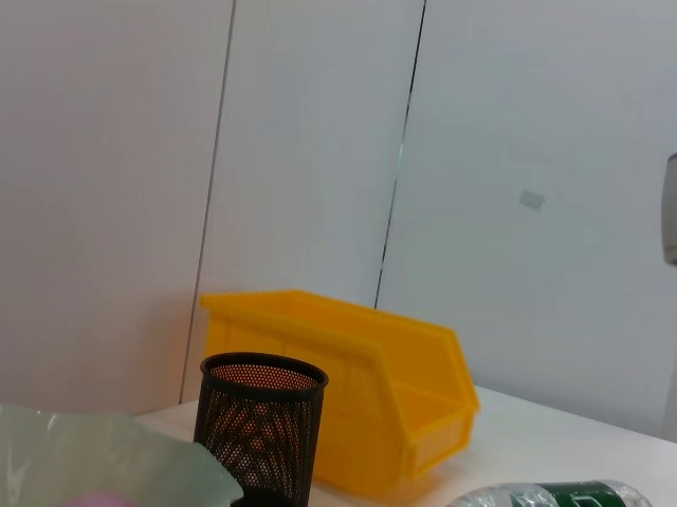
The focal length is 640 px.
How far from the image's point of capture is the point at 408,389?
0.587 m

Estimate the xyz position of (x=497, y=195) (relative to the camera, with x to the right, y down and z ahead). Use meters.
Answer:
(0.231, -0.084, 0.898)

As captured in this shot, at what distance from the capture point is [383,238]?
0.961 m

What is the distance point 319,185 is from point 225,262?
0.184 meters

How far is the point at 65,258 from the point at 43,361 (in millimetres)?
80

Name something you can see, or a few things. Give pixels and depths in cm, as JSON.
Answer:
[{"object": "yellow bin", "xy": [360, 390], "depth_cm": 47.4}, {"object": "pen holder", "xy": [260, 421], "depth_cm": 38.3}]

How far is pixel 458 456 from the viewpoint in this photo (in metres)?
0.608

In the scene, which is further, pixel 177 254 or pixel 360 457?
pixel 177 254

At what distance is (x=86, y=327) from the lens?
1.692 ft

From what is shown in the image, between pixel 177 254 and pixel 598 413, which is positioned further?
pixel 598 413

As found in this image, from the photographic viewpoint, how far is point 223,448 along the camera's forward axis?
39.1 cm

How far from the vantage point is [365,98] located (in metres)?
0.838

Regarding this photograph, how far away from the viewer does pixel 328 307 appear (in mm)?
650

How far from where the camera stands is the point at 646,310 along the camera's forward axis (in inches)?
32.38

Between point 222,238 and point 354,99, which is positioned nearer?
point 222,238

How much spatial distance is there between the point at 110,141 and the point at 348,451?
0.300 metres

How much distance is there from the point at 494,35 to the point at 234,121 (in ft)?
1.494

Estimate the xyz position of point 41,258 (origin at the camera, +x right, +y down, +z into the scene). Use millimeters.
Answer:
(-209, 1, 469)
